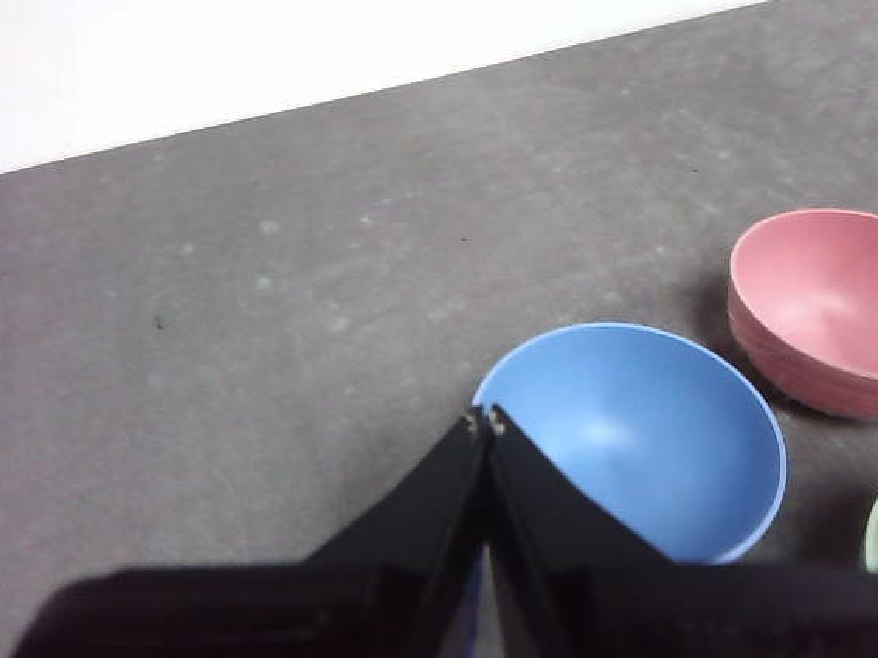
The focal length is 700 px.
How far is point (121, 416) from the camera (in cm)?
45.3
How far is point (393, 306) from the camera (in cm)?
52.6
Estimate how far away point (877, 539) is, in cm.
32.2
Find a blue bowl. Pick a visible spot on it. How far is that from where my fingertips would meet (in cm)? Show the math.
Where the fingertips would meet: pixel (484, 429), depth ≈ 13.3 cm
Blue bowl: pixel (650, 424), depth ≈ 40.4 cm
Ahead = object depth - fingertip depth = 40.4 - 13.3 = 27.1 cm
Right of the fingertips ≈ 9.5 cm
Down from the fingertips ≈ 5.2 cm
Distance = √(ahead² + right² + down²) = √(27.1² + 9.5² + 5.2²) = 29.2 cm
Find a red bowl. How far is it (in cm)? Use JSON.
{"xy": [850, 300], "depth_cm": 48.5}
